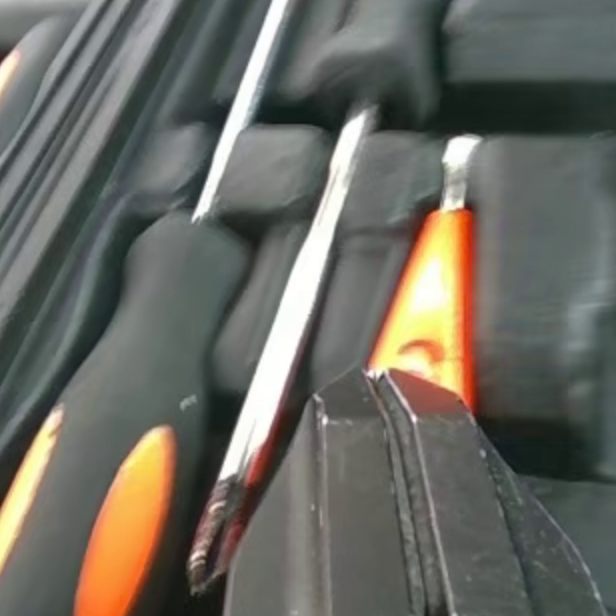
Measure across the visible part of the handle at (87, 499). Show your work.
Physical size: about 2.4 cm
Edge pixels: (21, 471), (182, 541)
Size in the image = sqrt((182 - 21)^2 + (541 - 471)^2) = 176 px
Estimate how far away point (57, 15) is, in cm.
17.2
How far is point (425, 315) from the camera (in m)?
0.112
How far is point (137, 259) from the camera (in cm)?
12.7
